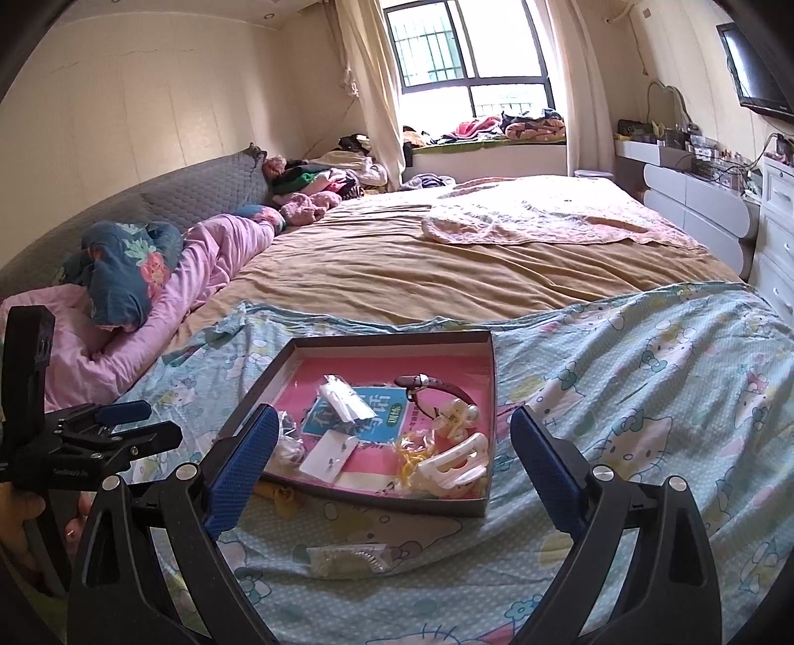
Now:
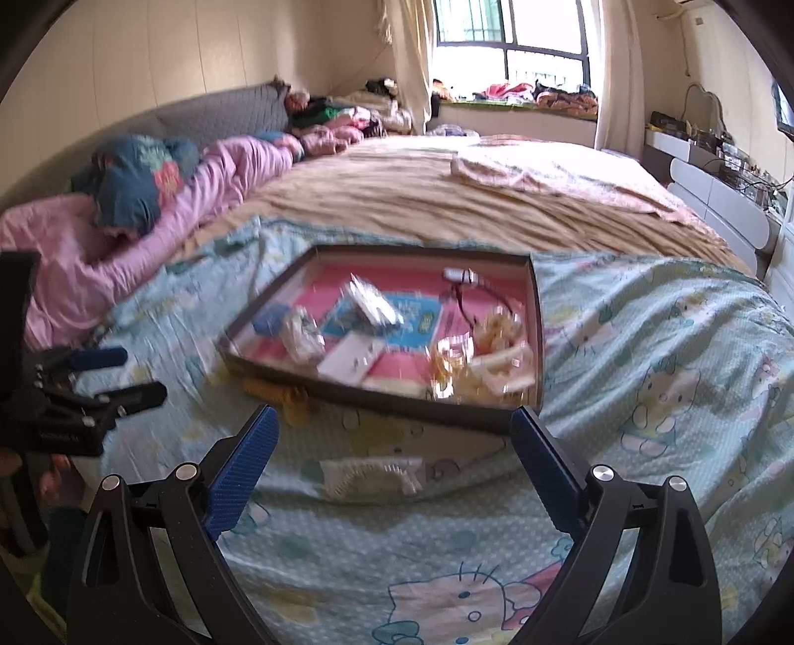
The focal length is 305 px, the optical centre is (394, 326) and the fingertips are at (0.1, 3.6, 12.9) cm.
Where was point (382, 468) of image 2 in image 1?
[354, 554]
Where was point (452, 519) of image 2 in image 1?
[416, 590]
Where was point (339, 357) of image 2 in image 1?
[317, 457]
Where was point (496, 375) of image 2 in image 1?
[447, 471]
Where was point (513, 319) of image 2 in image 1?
[469, 408]
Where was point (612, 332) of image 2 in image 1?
[575, 398]
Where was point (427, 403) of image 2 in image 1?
[389, 499]
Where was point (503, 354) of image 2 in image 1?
[455, 449]
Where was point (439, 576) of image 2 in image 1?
[406, 634]
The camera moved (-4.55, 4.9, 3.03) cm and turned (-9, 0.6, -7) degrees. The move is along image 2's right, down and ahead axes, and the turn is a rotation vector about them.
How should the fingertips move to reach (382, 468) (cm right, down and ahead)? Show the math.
In image 1: (354, 554)
Lens distortion: too large to triangulate
Depth ≈ 18.3 cm
Right of the camera ≈ -0.8 cm
Down from the camera ≈ 9.3 cm
From the fingertips = (right, down, depth) - fingertips = (-0.8, 9.3, 18.3) - (0.1, 3.6, 12.9) = (-0.9, 5.7, 5.4) cm
If I closed now, would that point be between the fingertips? no
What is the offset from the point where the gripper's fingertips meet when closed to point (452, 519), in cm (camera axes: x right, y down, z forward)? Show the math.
In image 1: (416, 590)
Lens distortion: too large to triangulate
Depth ≈ 16.7 cm
Right of the camera ≈ 3.8 cm
Down from the camera ≈ 12.5 cm
From the fingertips = (right, down, depth) - fingertips = (3.8, 12.5, 16.7) - (0.1, 3.6, 12.9) = (3.7, 8.9, 3.8) cm
If I closed now, would that point be between the fingertips? no
